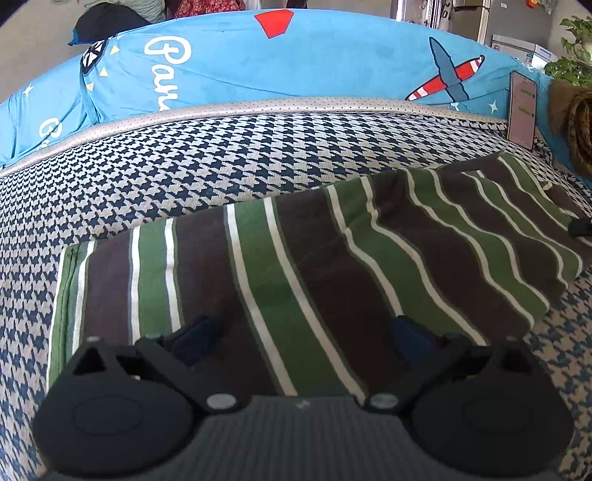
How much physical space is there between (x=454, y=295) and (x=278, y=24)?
1.408ft

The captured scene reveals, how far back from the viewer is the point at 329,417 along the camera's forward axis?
5.6cm

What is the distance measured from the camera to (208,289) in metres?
0.15

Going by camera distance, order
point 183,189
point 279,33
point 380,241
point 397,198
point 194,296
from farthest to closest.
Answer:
1. point 279,33
2. point 183,189
3. point 397,198
4. point 380,241
5. point 194,296

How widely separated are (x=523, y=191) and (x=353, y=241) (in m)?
0.22

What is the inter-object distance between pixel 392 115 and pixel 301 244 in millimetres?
325

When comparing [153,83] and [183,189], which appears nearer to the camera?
[183,189]

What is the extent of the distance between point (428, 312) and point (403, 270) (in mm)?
31

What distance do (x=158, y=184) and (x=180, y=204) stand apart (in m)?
0.05

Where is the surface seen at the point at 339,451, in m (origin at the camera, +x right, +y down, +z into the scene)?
(0.007, 0.040, 0.045)

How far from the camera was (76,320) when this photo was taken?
0.463 ft

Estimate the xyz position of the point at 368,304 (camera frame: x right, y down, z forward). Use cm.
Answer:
(3.7, 2.7, 15.1)

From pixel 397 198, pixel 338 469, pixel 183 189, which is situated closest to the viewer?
pixel 338 469

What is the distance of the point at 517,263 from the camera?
0.524 ft

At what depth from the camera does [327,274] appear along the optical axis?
0.16 meters

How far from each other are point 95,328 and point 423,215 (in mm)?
246

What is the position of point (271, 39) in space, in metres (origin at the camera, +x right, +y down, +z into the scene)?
(-0.047, -0.328, 0.322)

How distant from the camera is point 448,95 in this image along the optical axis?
1.233 feet

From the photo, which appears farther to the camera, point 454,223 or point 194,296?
point 454,223

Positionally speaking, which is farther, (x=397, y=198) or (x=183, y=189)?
(x=183, y=189)

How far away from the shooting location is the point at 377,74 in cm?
36.0

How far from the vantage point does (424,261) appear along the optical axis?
168 millimetres

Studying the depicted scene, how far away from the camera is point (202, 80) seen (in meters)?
0.34
